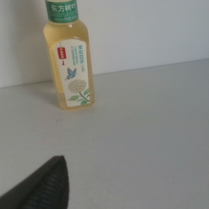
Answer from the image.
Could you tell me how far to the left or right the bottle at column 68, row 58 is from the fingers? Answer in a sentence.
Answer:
It comes to 0.110 metres to the left.
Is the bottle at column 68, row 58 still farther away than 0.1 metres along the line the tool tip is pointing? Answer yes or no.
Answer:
Yes
